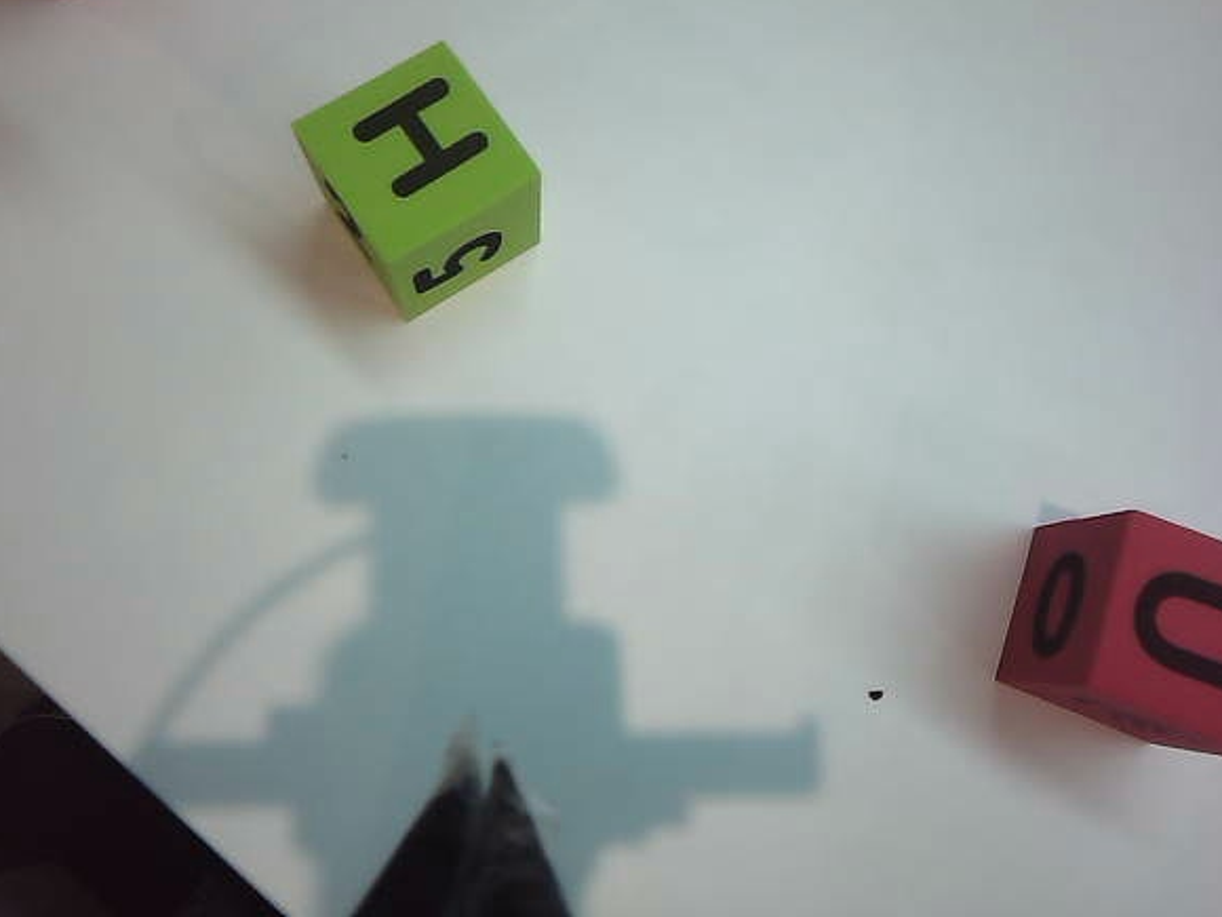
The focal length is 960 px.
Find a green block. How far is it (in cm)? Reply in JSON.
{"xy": [418, 163], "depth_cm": 26.8}
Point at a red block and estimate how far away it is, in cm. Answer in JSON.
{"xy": [1119, 633], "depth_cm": 24.7}
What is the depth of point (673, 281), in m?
0.317
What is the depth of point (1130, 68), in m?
0.345
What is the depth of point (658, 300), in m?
0.315
